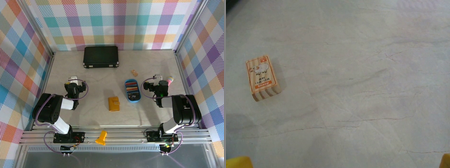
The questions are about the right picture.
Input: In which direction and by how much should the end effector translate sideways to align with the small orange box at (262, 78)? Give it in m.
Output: Left 0.093 m
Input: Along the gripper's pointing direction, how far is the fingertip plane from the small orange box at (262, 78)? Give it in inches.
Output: ~5.1 in
